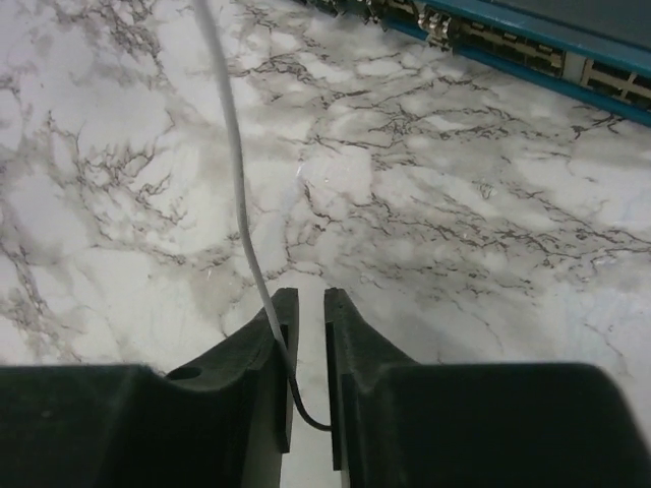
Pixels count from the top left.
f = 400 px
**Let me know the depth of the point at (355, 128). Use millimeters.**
~210 mm

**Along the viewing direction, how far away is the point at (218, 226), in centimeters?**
~24.5 cm

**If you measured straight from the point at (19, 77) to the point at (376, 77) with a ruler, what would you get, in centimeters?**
~36.6 cm

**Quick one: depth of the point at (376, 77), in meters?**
~0.208 m

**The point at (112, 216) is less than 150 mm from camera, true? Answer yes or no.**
no

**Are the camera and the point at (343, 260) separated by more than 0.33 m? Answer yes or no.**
no

